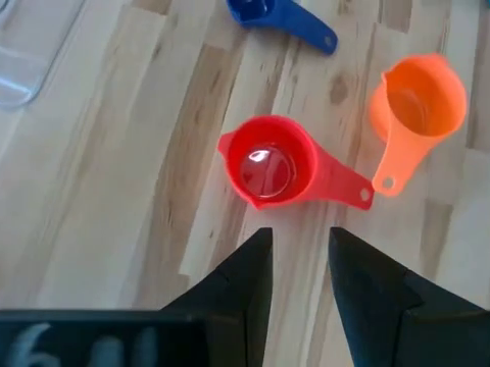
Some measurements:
Which one's closer to my fingers, the orange plastic cup at pixel 418,100 or the red plastic measuring cup at pixel 275,170?
Answer: red plastic measuring cup
